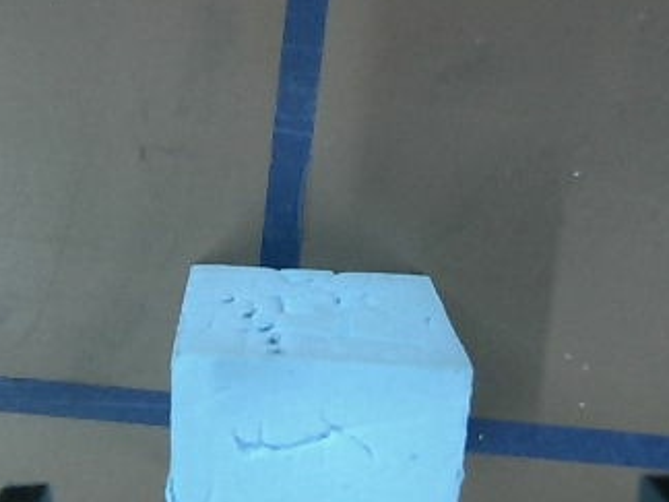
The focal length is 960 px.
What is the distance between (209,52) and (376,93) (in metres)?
0.042

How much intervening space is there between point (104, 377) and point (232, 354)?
0.235 feet

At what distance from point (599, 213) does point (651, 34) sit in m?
0.046

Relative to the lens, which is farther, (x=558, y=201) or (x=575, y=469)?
(x=575, y=469)

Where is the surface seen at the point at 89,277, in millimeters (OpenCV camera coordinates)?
(-62, 7, 240)

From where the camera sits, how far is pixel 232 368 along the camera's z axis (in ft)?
0.621

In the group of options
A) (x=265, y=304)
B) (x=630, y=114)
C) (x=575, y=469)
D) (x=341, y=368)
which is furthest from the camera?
(x=575, y=469)

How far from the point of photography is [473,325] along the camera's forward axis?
0.252m

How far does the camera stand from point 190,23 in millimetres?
222

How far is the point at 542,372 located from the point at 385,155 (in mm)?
71

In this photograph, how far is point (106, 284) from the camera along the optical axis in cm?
24.1

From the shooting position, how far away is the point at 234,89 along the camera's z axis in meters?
0.228

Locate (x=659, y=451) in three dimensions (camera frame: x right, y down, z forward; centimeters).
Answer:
(8.5, 5.2, 26.7)

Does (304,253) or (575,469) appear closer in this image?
(304,253)

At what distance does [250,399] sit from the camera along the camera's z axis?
19.1 centimetres

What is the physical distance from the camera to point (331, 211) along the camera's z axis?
0.786ft

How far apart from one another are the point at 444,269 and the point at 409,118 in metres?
0.040

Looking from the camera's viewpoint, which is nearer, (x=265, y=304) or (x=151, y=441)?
(x=265, y=304)

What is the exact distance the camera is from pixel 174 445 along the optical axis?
19.3 centimetres

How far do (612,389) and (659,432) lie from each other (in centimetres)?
1.8

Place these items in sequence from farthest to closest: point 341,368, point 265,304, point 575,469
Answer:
point 575,469 → point 265,304 → point 341,368

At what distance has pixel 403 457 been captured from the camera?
196mm

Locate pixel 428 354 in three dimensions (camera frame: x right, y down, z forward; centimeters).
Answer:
(1.9, 2.1, 19.8)
